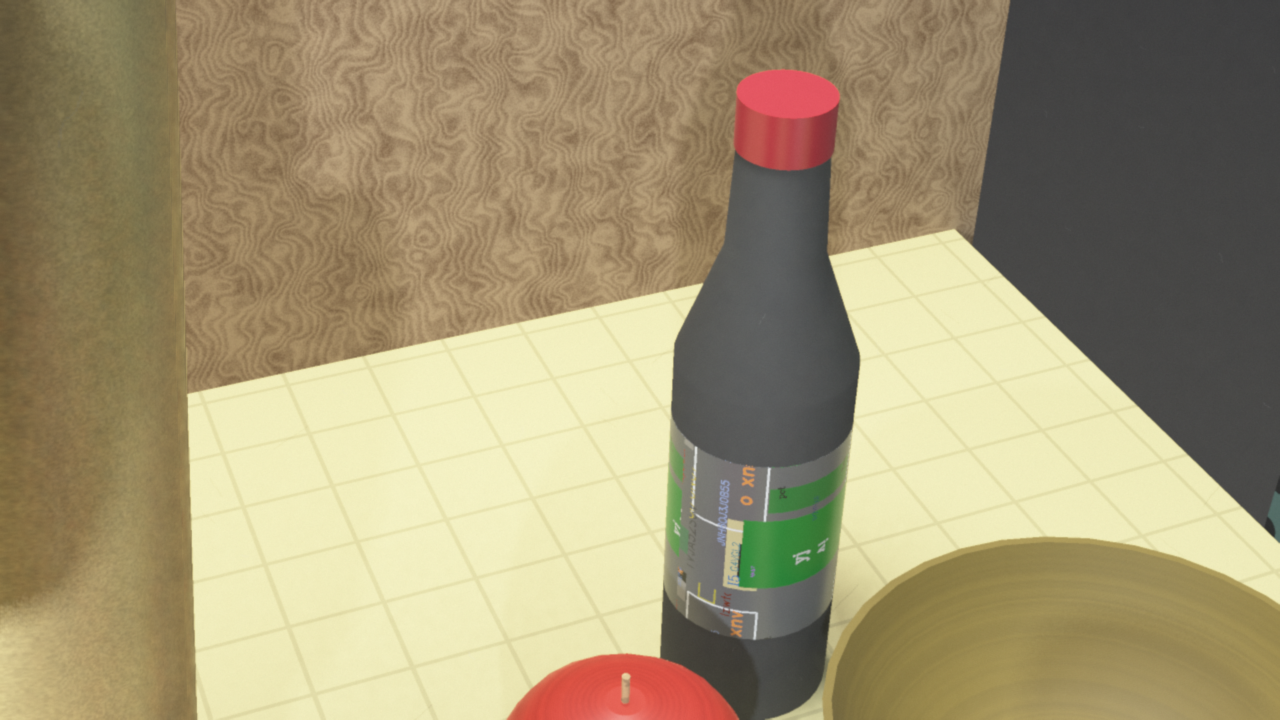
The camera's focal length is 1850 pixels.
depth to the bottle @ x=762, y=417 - 57.0 cm
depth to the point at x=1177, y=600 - 64.8 cm
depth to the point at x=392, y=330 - 81.7 cm
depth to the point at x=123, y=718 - 35.6 cm
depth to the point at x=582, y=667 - 56.8 cm
